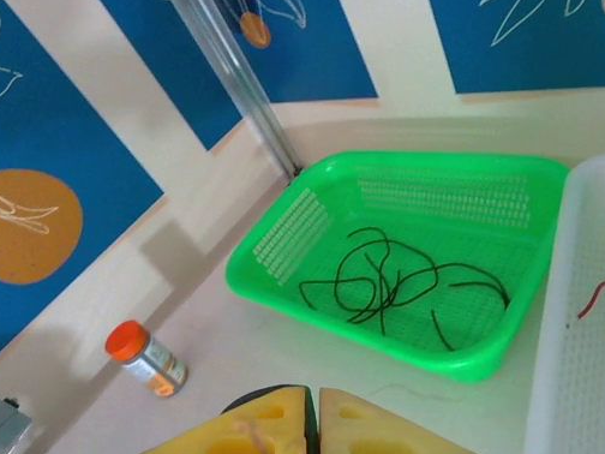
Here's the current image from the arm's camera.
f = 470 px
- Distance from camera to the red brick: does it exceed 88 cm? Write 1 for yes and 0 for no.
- Can't see any red brick
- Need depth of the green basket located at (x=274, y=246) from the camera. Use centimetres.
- 65.3 cm
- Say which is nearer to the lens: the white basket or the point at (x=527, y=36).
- The white basket
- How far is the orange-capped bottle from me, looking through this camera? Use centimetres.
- 58.6 cm
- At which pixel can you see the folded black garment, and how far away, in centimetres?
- Not visible
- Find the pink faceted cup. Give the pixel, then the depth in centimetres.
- No pink faceted cup in this image
